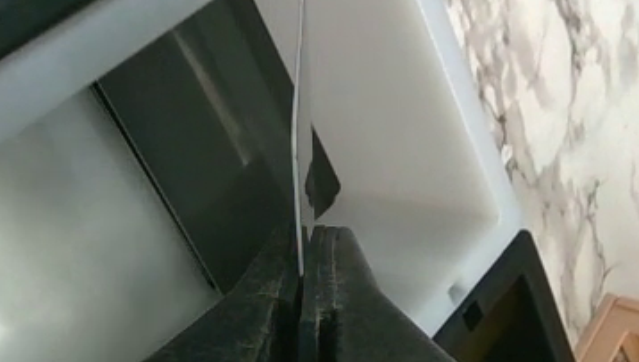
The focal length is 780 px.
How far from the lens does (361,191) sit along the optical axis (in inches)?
9.92

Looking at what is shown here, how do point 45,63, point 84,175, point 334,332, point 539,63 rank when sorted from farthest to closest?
point 539,63 → point 84,175 → point 45,63 → point 334,332

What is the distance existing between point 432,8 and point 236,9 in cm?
6.5

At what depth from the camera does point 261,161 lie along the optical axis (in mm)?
247

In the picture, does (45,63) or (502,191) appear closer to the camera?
(45,63)

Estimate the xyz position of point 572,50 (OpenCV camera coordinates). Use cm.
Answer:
(12.7, -6.5, 38.0)

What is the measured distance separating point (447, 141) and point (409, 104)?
15mm

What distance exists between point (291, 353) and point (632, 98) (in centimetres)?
38.1

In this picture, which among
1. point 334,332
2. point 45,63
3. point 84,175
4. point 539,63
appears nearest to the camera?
point 334,332

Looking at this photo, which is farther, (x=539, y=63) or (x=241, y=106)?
(x=539, y=63)

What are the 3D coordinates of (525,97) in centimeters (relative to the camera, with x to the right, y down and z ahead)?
(9.7, -4.0, 35.9)

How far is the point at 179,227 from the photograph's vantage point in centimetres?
23.8

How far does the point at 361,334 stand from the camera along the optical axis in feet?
0.296

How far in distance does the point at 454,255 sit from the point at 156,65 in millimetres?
101

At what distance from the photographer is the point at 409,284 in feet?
0.712

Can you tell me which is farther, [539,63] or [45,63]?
[539,63]

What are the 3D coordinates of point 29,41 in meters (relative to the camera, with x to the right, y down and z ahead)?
(-0.050, -0.024, 0.134)

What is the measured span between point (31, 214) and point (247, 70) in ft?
0.245

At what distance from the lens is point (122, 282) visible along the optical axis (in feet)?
0.766

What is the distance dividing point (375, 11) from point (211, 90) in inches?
2.32

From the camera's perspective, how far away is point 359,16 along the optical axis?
0.205 m

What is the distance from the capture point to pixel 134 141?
0.222 metres

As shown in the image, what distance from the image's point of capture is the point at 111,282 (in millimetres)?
231
